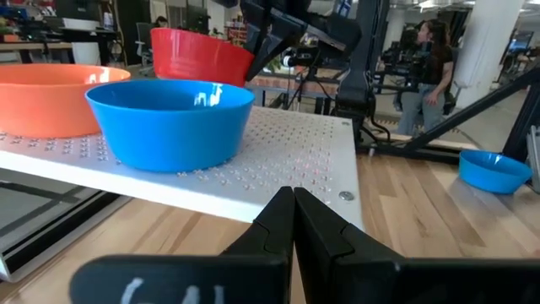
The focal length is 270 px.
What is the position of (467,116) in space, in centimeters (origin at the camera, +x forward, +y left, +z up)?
(63.4, -45.7, 9.0)

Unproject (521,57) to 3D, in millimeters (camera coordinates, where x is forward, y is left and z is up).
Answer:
(3749, -3448, 1347)

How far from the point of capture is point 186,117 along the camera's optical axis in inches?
6.77

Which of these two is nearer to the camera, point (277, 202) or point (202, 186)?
point (277, 202)

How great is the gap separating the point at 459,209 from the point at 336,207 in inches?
17.29

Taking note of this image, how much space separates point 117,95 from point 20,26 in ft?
14.47

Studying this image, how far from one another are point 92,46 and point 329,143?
4.69m

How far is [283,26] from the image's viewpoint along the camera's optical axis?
0.29 metres

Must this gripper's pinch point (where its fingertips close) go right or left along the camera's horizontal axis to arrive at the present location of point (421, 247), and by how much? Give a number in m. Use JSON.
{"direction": "right", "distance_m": 0.202}

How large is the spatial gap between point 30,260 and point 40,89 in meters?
0.23

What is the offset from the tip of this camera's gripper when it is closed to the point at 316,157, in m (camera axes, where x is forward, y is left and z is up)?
(0.136, -0.030, 0.016)

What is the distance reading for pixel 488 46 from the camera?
3.45 m

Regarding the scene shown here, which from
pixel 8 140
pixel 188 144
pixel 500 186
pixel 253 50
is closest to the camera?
pixel 188 144

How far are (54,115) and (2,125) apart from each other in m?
0.05

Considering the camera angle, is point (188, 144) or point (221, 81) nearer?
point (188, 144)

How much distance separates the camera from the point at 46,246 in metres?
0.33

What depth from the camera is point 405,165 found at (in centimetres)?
65.1

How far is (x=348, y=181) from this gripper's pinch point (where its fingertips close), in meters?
0.11

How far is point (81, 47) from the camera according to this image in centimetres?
372.9

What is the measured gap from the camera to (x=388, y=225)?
425mm

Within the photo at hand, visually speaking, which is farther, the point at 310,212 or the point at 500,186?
the point at 500,186

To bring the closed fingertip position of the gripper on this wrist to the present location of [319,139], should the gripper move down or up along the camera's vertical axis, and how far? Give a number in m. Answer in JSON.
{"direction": "up", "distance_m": 0.035}

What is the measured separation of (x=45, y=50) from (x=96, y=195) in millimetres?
4216

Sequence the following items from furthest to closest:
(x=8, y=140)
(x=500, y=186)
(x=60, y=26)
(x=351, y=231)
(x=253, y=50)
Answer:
(x=60, y=26) > (x=500, y=186) > (x=253, y=50) > (x=8, y=140) > (x=351, y=231)

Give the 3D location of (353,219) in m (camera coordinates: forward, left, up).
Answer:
(0.164, -0.049, -0.039)

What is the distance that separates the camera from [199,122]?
17.7 cm

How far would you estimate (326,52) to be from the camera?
31.8 cm
